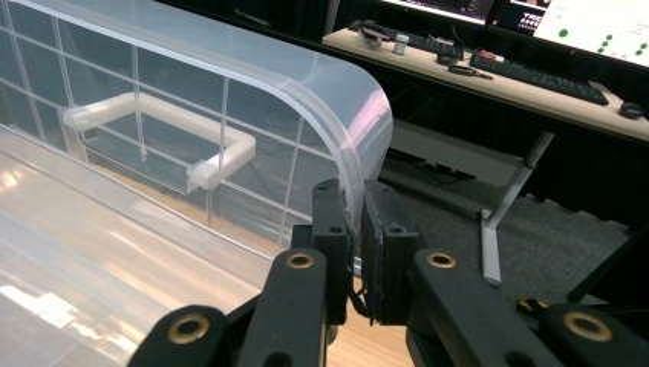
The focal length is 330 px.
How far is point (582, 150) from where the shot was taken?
1.728 metres

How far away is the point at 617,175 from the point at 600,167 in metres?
0.093

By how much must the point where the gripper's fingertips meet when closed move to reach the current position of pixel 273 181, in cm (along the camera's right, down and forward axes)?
(-4.4, -0.8, 11.8)

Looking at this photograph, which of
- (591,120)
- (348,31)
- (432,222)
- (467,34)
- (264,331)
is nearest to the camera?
(264,331)

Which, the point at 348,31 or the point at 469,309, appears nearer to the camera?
the point at 469,309

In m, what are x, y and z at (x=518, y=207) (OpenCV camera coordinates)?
(1.091, 0.133, 1.860)

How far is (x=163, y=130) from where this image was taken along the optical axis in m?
0.251

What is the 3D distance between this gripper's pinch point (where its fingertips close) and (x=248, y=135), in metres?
0.132

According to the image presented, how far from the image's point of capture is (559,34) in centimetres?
118.8

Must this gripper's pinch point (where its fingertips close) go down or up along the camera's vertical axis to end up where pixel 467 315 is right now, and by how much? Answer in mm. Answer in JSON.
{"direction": "down", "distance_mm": 17}

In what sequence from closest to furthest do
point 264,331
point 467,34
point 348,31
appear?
point 264,331 < point 348,31 < point 467,34

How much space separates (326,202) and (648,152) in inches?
43.03

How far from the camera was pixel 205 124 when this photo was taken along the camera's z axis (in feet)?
0.766

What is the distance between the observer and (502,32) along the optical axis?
1257 millimetres

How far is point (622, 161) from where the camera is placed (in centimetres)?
170.2

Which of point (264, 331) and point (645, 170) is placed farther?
point (645, 170)

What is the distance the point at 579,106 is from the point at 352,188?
117.9cm

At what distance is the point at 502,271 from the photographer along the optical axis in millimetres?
1430

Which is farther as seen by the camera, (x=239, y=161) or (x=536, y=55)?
(x=536, y=55)

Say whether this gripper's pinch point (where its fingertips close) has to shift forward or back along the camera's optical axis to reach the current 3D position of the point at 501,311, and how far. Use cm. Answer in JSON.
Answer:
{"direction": "back", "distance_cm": 5.2}

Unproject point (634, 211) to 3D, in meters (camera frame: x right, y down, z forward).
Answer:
(1.708, 0.156, 1.819)

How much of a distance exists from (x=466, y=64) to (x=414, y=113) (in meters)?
0.645

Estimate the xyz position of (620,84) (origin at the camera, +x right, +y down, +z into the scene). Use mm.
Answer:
(1217, -406, 1356)

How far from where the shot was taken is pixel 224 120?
225 millimetres

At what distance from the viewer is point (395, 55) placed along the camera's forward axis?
3.433 feet

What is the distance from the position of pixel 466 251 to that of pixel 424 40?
3.018 feet

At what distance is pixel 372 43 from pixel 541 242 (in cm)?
133.0
